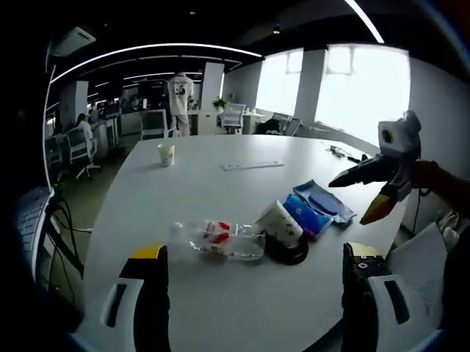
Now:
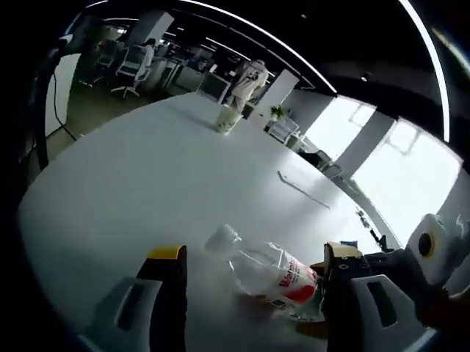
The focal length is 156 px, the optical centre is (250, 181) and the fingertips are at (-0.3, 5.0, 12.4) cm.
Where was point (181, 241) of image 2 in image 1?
[161, 244]
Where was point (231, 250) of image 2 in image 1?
[182, 232]
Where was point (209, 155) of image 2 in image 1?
[165, 188]
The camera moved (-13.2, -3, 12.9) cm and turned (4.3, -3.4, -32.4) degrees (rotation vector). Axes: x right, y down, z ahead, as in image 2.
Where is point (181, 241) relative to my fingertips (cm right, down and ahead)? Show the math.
Match in image 1: (161, 244)
Lens distortion: too large to triangulate
Depth by eye: about 14.2 cm
Right of the camera: about -7.2 cm
Down from the camera: about 6.3 cm
From the fingertips = (right, down, depth) - fingertips = (-7.2, 6.3, 14.2) - (-0.3, 5.0, 12.4) = (-6.9, 1.3, 1.8) cm
Between the fingers? no
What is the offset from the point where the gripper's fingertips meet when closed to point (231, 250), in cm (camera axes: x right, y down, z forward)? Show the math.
Match in image 1: (182, 232)
Lens distortion: too large to triangulate
Depth by eye: about 13.0 cm
Right of the camera: about -1.7 cm
Down from the camera: about 6.3 cm
From the fingertips = (right, down, depth) - fingertips = (-1.7, 6.3, 13.0) - (-0.3, 5.0, 12.4) = (-1.4, 1.3, 0.6) cm
Between the fingers? maybe
